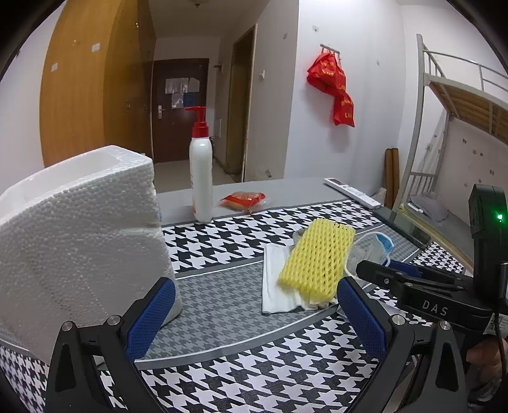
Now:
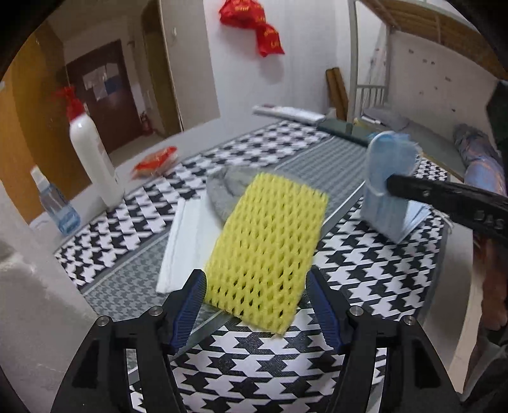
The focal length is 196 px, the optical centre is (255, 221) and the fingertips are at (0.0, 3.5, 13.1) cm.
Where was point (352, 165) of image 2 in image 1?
[392, 251]
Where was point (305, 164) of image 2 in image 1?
[360, 242]
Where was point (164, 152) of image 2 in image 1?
[256, 195]
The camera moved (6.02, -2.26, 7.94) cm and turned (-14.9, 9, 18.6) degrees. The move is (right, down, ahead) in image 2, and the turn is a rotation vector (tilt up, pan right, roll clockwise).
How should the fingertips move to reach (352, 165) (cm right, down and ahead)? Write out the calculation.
Same point in image 1: (392, 251)
Lens distortion: too large to triangulate
Depth by eye ≈ 25.4 cm
Right of the camera ≈ 14.3 cm
Down from the camera ≈ -8.1 cm
Offset = (right, down, depth) - fingertips = (14.3, -8.1, 25.4) - (0.0, 3.5, 13.1) = (14.3, -11.6, 12.3) cm
Would the fingertips close on that exact spot? no
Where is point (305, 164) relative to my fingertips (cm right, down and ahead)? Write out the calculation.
Same point in image 1: (360, 242)
Lens distortion: too large to triangulate
Depth by eye ≈ 26.1 cm
Right of the camera ≈ 7.0 cm
Down from the camera ≈ -8.0 cm
Offset = (right, down, depth) - fingertips = (7.0, -8.0, 26.1) - (0.0, 3.5, 13.1) = (7.0, -11.5, 13.0) cm
Would the fingertips close on that exact spot? no
